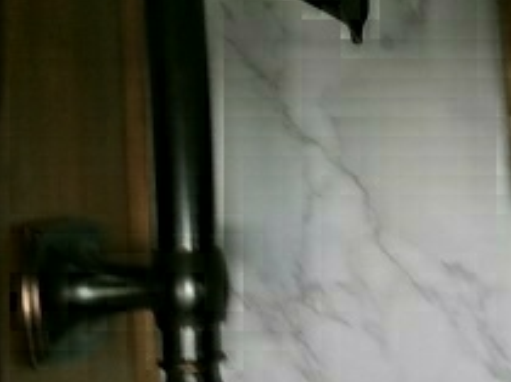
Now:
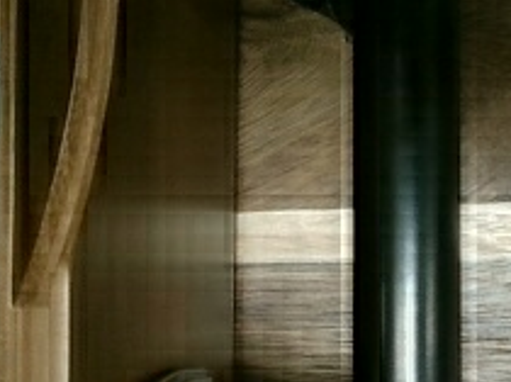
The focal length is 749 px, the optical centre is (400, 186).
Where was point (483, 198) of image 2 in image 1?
out of view
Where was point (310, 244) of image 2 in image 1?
out of view
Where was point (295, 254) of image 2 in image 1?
out of view
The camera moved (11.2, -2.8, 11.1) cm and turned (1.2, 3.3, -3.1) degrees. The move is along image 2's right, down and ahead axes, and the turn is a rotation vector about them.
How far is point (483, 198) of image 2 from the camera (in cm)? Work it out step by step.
In image 1: out of view, so can't triangulate
Depth ≈ 20.8 cm
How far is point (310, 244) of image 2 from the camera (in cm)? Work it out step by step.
In image 1: out of view, so can't triangulate
Depth ≈ 21.1 cm
